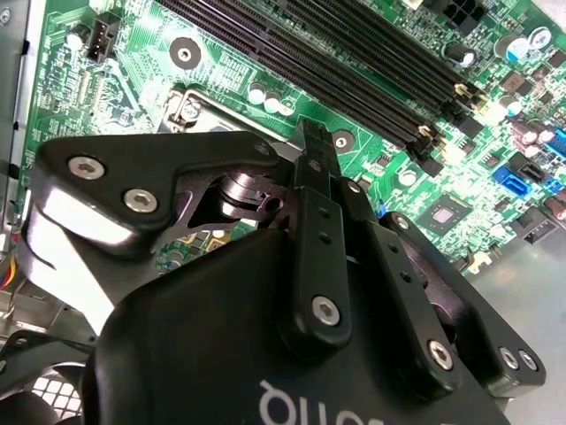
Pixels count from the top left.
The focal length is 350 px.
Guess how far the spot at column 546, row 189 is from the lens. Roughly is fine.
Close to 18cm.

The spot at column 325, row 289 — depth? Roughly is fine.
About 7cm from the camera.

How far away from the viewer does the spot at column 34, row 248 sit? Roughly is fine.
8cm.

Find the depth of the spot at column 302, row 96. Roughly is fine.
About 15cm from the camera.

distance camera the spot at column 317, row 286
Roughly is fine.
Roughly 7cm from the viewpoint.

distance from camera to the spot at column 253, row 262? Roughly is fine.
8cm.

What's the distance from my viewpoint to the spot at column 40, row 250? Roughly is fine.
Around 8cm.

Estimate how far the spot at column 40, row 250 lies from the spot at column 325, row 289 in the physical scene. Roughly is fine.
Straight line: 6cm.

